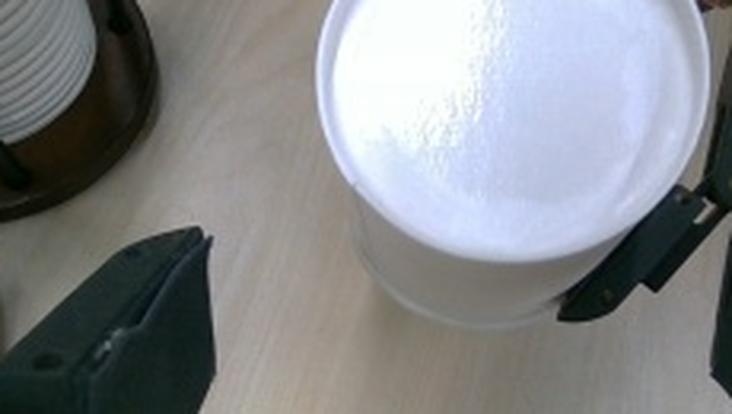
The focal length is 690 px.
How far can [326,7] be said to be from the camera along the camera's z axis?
0.272 metres

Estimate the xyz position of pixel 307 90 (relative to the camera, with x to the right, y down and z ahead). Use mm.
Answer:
(-21, -43, 258)

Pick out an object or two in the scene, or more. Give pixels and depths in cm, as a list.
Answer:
- cup (520, 81): 10.0 cm

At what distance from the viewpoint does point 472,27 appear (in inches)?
4.02

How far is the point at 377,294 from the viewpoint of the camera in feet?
0.762

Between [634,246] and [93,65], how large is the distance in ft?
0.605

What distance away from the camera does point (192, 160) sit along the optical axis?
9.51 inches

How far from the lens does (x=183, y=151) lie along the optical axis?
24.2 cm

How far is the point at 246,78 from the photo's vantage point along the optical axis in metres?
0.256

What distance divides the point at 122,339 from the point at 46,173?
0.560 feet

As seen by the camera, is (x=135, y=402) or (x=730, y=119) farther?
(x=730, y=119)

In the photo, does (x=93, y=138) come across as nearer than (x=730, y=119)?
No

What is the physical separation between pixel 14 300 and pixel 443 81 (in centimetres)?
17.4

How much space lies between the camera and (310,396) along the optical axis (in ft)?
0.713

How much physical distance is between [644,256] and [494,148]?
6.5 cm

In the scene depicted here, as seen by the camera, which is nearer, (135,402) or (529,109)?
(135,402)

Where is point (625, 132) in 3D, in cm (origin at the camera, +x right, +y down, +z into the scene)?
(3.7, -1.1, 9.8)

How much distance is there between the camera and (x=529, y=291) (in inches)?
4.70
